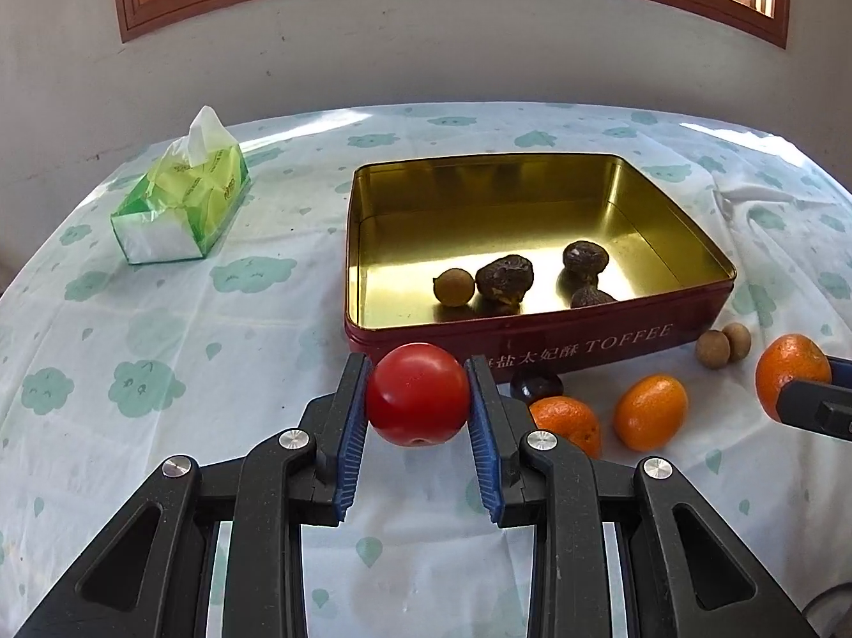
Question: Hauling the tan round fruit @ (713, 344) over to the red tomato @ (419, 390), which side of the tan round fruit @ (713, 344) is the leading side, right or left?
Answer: Left.

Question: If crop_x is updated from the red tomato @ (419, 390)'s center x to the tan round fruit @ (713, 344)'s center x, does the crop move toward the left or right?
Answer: Right.

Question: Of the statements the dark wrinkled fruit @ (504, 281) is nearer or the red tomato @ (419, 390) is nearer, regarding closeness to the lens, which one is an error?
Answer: The dark wrinkled fruit is nearer.

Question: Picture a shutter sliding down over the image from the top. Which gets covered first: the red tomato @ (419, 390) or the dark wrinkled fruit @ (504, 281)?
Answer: The dark wrinkled fruit.

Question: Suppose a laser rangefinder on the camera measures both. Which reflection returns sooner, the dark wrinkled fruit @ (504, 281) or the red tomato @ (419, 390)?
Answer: The red tomato.

